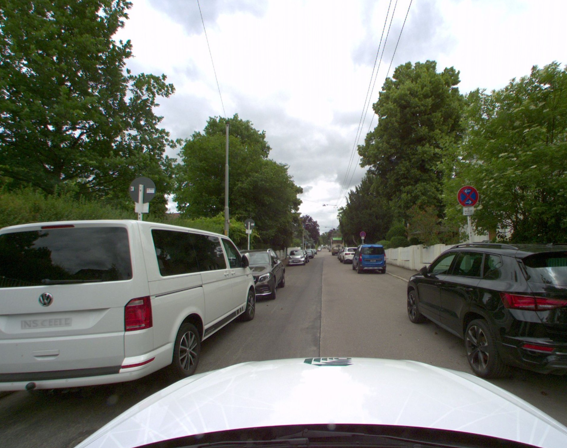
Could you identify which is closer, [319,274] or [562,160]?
[562,160]

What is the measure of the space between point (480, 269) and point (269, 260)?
7.65m

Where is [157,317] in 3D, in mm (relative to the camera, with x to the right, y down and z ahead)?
(-1300, 978, 3207)

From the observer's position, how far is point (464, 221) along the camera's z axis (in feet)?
32.5

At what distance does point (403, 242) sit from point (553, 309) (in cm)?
2730

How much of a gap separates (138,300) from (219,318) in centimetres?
175

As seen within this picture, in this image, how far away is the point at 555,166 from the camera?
6546 mm

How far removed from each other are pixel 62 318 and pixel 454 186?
32.4 feet

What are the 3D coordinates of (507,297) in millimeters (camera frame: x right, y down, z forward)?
(2333, 753, 2694)

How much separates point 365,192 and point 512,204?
35.6 m

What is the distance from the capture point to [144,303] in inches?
119

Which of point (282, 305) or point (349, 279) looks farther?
point (349, 279)

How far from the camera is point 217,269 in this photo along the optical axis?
4.90 meters

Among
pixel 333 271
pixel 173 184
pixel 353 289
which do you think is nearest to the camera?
pixel 353 289

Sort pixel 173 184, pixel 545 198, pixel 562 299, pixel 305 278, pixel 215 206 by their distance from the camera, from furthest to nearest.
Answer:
pixel 215 206 > pixel 305 278 > pixel 173 184 > pixel 545 198 > pixel 562 299

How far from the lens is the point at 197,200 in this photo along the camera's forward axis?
23.7 metres

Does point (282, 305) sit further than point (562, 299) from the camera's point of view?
Yes

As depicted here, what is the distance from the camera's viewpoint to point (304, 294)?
32.2ft

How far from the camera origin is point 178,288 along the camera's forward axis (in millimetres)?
3709

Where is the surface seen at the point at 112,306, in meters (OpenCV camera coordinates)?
(-1.65, 0.81, 3.06)

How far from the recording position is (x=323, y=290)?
418 inches

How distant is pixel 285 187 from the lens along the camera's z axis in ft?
75.4

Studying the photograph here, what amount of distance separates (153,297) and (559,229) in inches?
360
